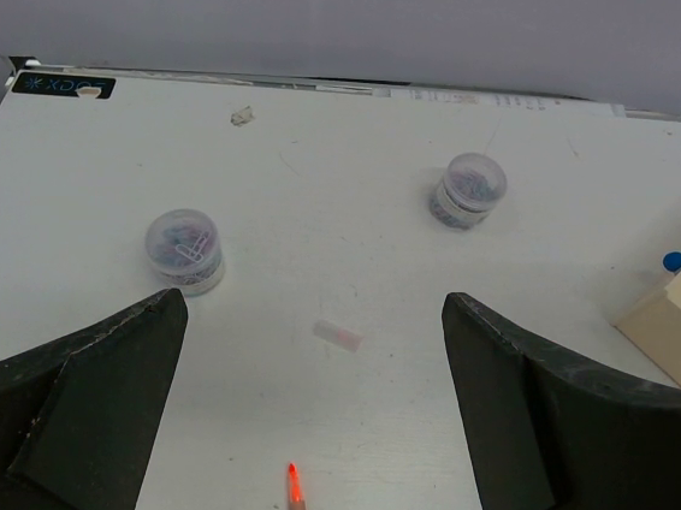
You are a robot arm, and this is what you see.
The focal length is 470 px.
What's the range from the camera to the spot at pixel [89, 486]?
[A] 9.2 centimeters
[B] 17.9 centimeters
A
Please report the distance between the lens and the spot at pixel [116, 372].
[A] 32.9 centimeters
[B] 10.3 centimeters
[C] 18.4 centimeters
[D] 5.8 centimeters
B
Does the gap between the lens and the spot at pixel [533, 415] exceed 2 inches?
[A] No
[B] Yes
B
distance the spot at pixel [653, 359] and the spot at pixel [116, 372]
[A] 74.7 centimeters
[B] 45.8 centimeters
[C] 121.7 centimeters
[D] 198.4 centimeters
B
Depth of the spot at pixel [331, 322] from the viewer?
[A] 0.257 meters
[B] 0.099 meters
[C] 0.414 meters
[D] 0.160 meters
C
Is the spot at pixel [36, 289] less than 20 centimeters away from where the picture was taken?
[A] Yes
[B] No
B
